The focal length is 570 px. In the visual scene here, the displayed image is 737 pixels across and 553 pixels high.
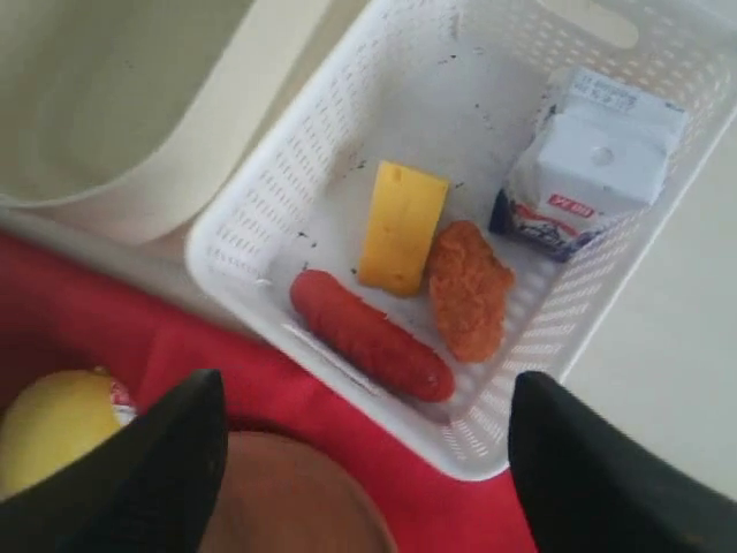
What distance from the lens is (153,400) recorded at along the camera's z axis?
29.1 centimetres

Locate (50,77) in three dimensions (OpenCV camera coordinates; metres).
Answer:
(-0.183, -0.102, 0.332)

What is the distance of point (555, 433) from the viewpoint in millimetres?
95

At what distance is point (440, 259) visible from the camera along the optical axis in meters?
0.279

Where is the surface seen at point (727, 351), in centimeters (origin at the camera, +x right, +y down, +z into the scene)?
(18.2, 4.9, 28.8)

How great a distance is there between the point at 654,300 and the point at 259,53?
0.753 ft

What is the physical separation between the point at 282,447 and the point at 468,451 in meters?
0.097

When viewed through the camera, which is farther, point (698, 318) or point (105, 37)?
point (105, 37)

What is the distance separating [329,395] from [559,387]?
0.187m

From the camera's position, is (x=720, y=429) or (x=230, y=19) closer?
(x=720, y=429)

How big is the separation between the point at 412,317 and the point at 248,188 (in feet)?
0.371

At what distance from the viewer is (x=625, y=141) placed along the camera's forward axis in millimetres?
206

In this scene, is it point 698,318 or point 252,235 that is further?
point 698,318

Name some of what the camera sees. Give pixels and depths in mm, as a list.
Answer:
- red cloth (127, 334): 296 mm
- lemon (51, 432): 247 mm
- white basket (249, 229): 258 mm

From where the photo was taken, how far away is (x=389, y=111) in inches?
12.61

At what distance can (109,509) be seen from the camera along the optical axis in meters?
0.069

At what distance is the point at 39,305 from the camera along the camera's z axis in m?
0.302

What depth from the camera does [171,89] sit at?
33.0 cm
